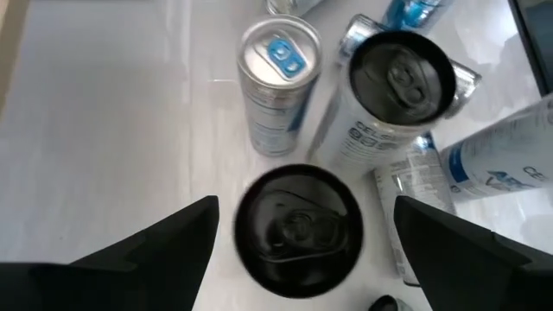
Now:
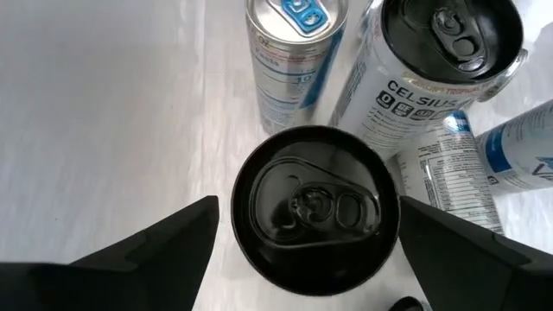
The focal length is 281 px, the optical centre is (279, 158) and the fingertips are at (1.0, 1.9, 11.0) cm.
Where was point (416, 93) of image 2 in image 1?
[378, 132]
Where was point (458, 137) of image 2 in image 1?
[424, 154]
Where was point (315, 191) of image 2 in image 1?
[299, 216]
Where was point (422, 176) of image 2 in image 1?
[395, 189]
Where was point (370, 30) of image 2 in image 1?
[340, 80]
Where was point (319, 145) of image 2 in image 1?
[301, 178]
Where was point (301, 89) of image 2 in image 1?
[286, 119]
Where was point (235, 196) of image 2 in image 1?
[236, 221]
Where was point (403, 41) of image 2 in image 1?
[366, 89]
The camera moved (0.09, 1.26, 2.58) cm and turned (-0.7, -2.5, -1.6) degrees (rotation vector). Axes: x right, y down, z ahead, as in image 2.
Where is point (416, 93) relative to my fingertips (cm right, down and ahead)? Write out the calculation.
In image 1: (378, 132)
Lens distortion: small
Corrected for the turn = (378, 132) rotated by (0.7, 2.5, 1.6) degrees = (393, 131)
Parallax in y = 131 - 93 = 38 px
Pixels from centre = 131 - 158 = -27 px
Depth = (focal length * move down - pixels from centre * move ahead) / parallax = (281 * 1.26 - (-27) * 2.58) / 38 = (354.06 - (-69.66)) / 38 = 423.72 / 38 = 11.2 cm
Right of the camera = (x - centre x) * depth / focal length = (416 - 279) * 11.2 / 281 = 5.5 cm
Down from the camera = (y - centre y) * depth / focal length = (93 - 158) * 11.2 / 281 = -2.6 cm
From the fingertips = (right, down, depth) - fingertips = (5.5, -2.6, 11.2) - (1.0, 1.9, 11.0) = (4.5, -4.5, 0.2) cm
If I closed now, would that point be between the fingertips? no
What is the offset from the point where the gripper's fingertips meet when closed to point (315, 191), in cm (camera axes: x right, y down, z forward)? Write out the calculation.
In image 1: (299, 216)
Lens distortion: small
Corrected for the turn = (299, 216) rotated by (0.7, 2.5, 1.6) degrees = (310, 213)
Parallax in y = 213 - 191 = 22 px
Pixels from centre = 213 - 158 = 55 px
Depth = (focal length * move down - pixels from centre * move ahead) / parallax = (281 * 1.26 - 55 * 2.58) / 22 = (354.06 - 141.9) / 22 = 212.16 / 22 = 9.6 cm
Right of the camera = (x - centre x) * depth / focal length = (315 - 279) * 9.6 / 281 = 1.2 cm
Down from the camera = (y - centre y) * depth / focal length = (191 - 158) * 9.6 / 281 = 1.1 cm
From the fingertips = (right, down, depth) - fingertips = (1.2, 1.1, 9.6) - (1.0, 1.9, 11.0) = (0.2, -0.8, -1.4) cm
If I closed now, would that point be between the fingertips? maybe
